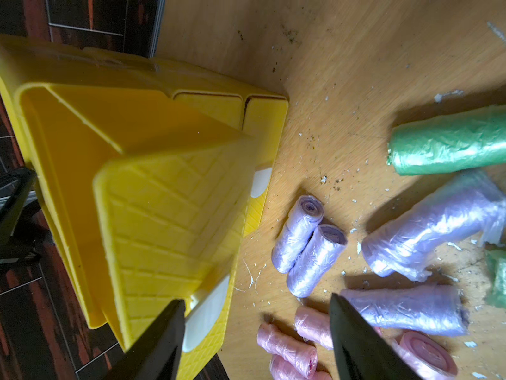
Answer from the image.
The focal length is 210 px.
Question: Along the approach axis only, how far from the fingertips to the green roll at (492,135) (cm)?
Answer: Around 7.1 cm

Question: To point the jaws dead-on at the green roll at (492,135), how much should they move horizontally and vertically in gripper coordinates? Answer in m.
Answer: Right: 0.149 m / up: 0.056 m

